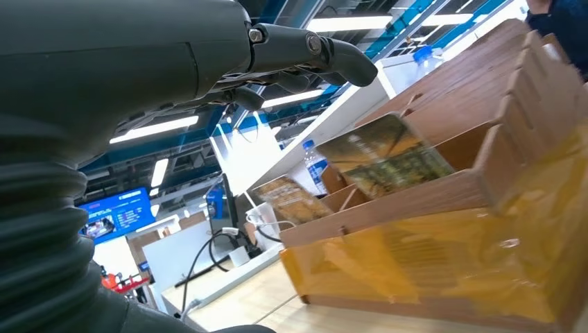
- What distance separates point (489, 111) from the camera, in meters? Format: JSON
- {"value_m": 0.191}
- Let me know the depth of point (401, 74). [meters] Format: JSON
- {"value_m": 0.506}
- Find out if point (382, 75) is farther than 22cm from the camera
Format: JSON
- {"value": true}
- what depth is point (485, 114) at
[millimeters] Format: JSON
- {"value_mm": 194}
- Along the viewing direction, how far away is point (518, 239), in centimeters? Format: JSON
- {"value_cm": 11.3}
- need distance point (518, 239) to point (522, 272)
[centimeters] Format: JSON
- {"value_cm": 1.3}
